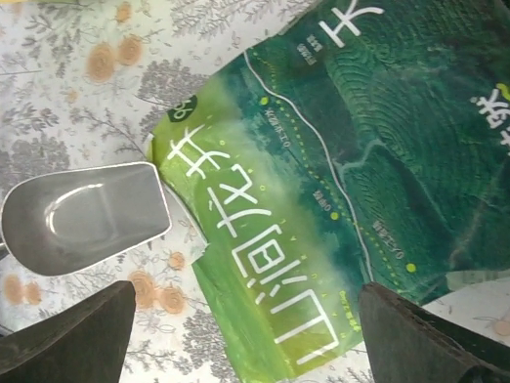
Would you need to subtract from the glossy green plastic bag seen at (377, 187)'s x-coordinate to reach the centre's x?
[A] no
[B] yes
B
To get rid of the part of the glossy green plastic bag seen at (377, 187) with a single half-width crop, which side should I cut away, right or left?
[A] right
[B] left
A
